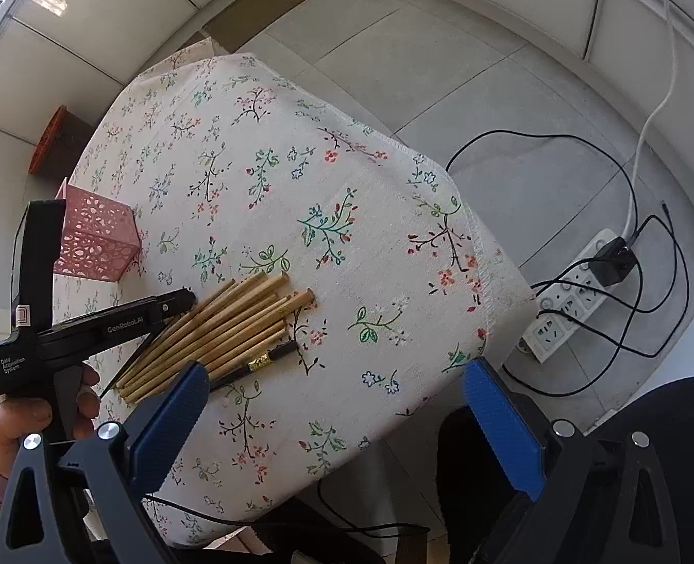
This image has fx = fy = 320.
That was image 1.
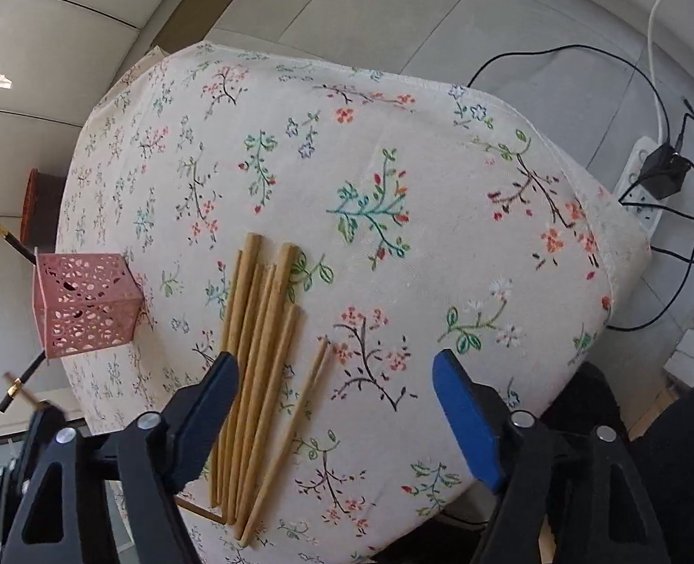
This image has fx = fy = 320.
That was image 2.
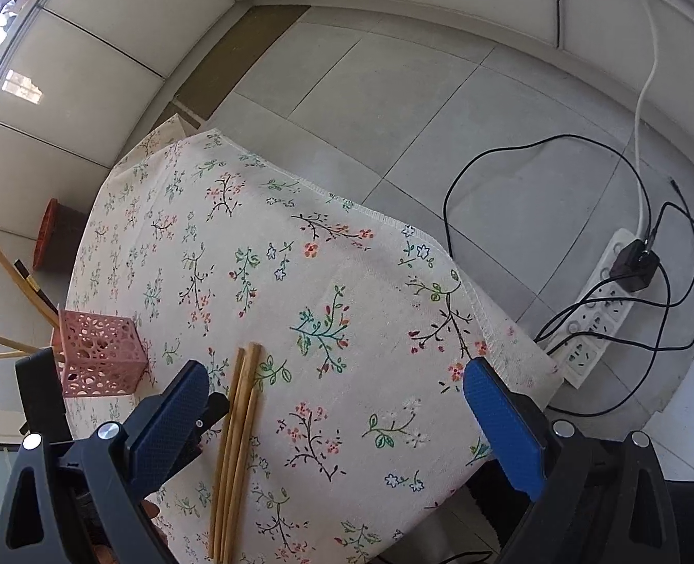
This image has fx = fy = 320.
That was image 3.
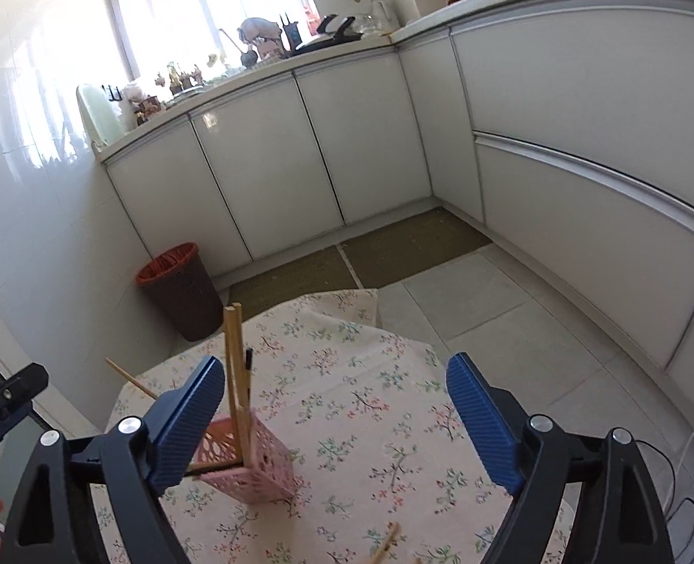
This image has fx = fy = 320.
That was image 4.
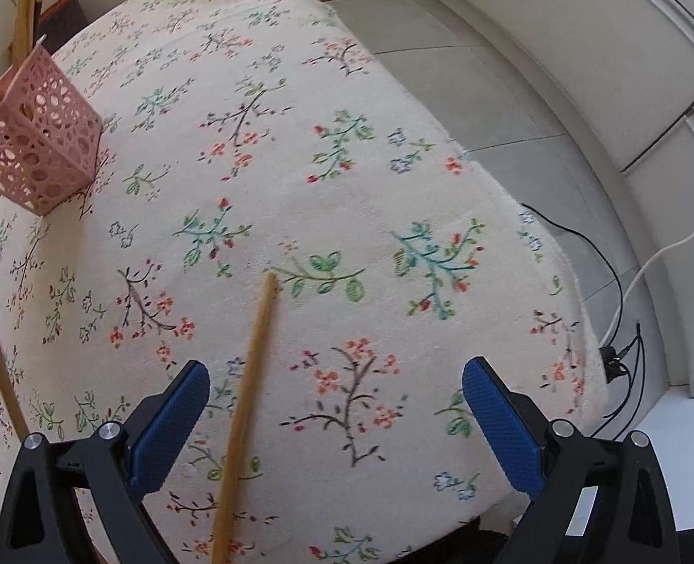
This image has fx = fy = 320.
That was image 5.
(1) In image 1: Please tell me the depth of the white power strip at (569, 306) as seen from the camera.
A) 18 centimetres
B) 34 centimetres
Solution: B
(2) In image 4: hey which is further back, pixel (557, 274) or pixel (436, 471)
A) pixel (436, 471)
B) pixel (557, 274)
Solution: B
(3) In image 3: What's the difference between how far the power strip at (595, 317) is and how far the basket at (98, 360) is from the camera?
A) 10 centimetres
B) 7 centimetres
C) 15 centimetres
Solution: B
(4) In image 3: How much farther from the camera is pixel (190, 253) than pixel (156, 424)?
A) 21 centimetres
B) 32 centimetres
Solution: A
